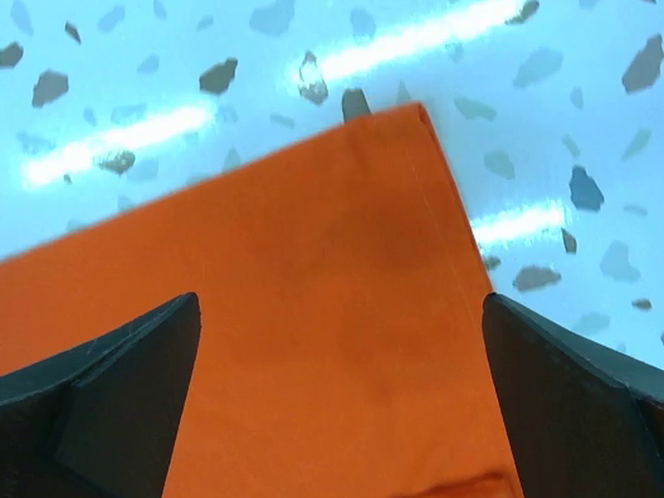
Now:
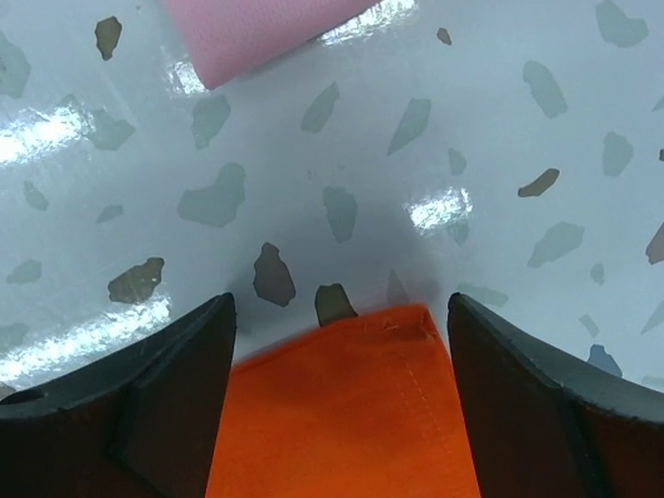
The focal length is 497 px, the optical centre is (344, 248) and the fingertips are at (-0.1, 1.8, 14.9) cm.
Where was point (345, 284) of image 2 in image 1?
[364, 89]
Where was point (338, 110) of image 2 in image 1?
out of view
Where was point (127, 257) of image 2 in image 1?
[213, 57]
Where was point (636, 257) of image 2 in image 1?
[613, 85]
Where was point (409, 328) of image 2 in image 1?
[411, 126]
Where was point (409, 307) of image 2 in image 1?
[413, 110]
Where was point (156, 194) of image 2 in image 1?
[235, 10]
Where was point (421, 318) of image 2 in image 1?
[420, 116]
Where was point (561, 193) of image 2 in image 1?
[541, 22]
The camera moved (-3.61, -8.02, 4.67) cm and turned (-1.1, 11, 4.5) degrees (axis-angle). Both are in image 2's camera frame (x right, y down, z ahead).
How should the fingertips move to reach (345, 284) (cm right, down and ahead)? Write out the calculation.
Match in image 1: (364, 89)
Lens distortion: small
With the camera's turn undone = (364, 89) rotated by (1.1, -11, -4.5) degrees = (255, 79)
Disparity in y = 79 - 284 = -205 px
Pixels from centre = 79 - 248 = -169 px
Depth = (focal length × move down - pixels from centre × move ahead) / disparity = (497 × (-8.02) - (-169) × 4.67) / (-205) = (-3985.94 - (-789.23)) / (-205) = -3196.71 / (-205) = 15.6 cm
Right of the camera = (x - centre x) × depth / focal length = (345 - 344) × 15.6 / 497 = 0.0 cm
Down from the camera = (y - centre y) × depth / focal length = (284 - 248) × 15.6 / 497 = 1.1 cm
From the fingertips = (right, down, depth) - fingertips = (0.0, 1.1, 15.6) - (-0.1, 1.8, 14.9) = (0.1, -0.7, 0.7) cm
Is that point where the fingertips would close? maybe
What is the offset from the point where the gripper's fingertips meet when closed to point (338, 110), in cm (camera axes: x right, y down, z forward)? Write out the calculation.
Match in image 1: out of view, so can't triangulate
Depth ≈ 13.8 cm
Right of the camera = (x - centre x) × depth / focal length = (338 - 344) × 13.8 / 497 = -0.2 cm
Down from the camera = (y - centre y) × depth / focal length = (110 - 248) × 13.8 / 497 = -3.8 cm
From the fingertips = (right, down, depth) - fingertips = (-0.2, -3.8, 13.8) - (-0.1, 1.8, 14.9) = (-0.1, -5.6, -1.1) cm
Is that point where the fingertips would close? no
